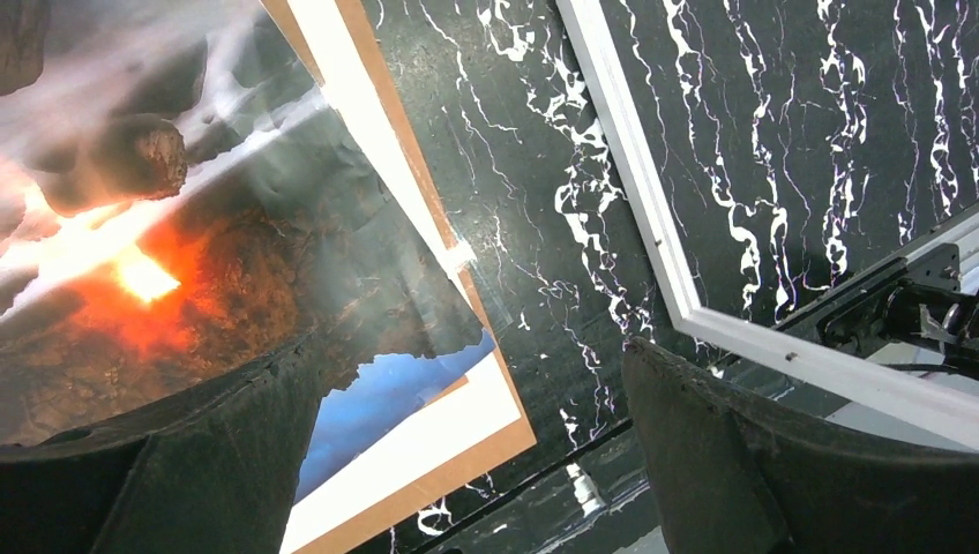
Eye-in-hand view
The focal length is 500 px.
For alignment with the white strip at (926, 404), what lateral step should the arm take? A rough figure will do. Right 25 centimeters
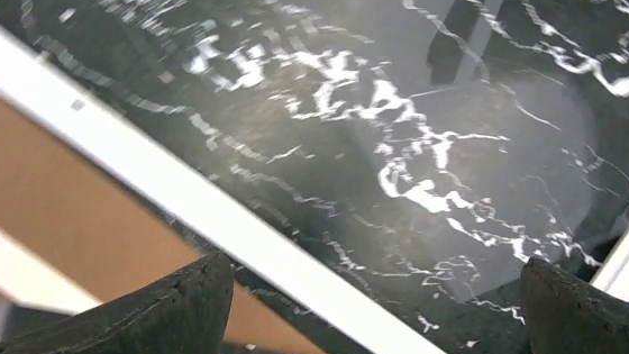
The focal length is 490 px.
For alignment with the pane at (431, 92), what lateral step should the arm take? A rough figure will do. Right 3 centimeters
